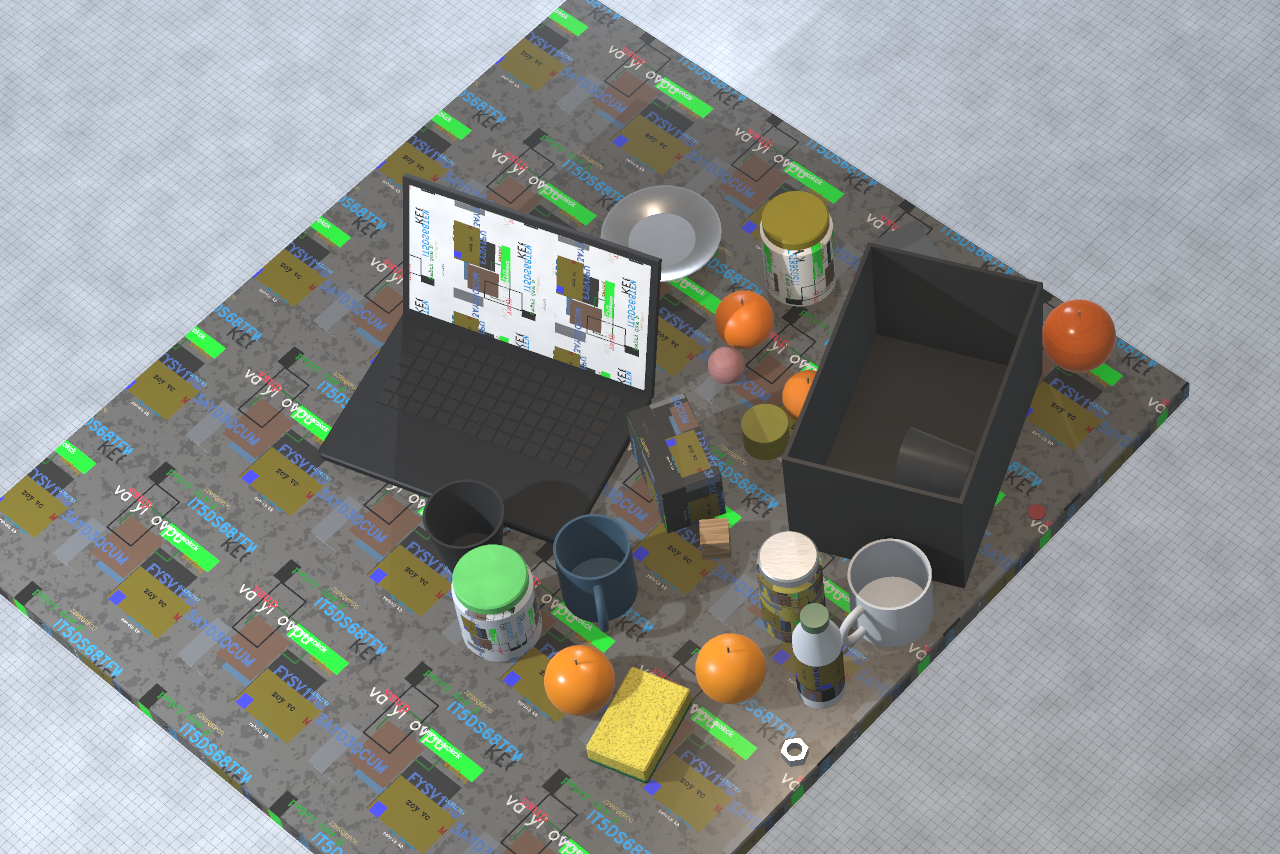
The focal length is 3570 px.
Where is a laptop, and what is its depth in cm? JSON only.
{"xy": [505, 360], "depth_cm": 409.7}
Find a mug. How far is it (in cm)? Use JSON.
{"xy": [595, 568], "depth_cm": 393.7}
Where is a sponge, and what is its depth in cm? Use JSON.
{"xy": [639, 725], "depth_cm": 379.1}
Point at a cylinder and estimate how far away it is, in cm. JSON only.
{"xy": [765, 431], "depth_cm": 398.1}
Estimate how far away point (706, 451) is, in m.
3.92
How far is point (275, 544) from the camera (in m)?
4.00
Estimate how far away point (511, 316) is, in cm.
407.2
